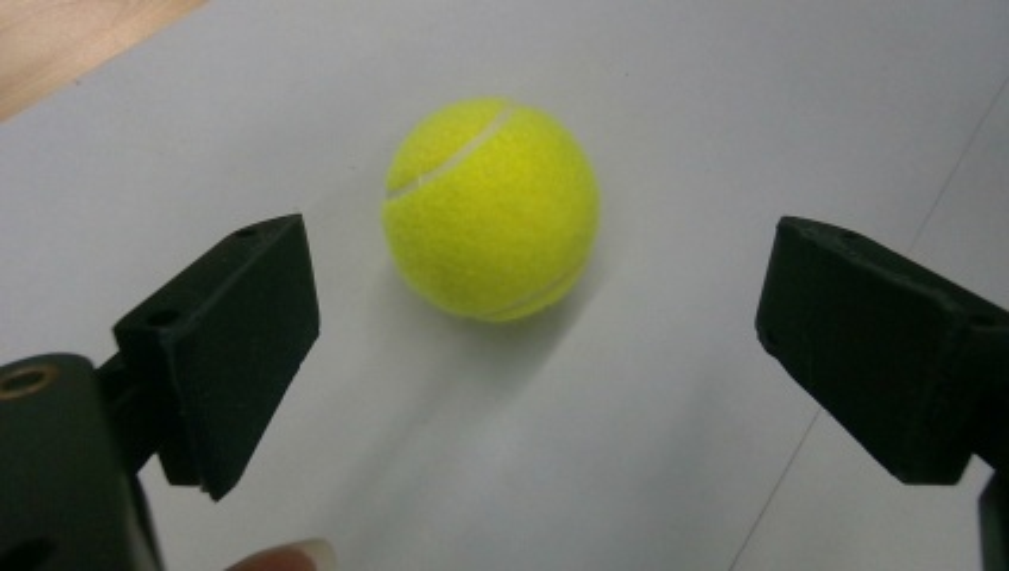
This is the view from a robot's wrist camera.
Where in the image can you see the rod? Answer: I can't see the rod here.
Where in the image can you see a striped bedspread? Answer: This photo doesn't show any striped bedspread.
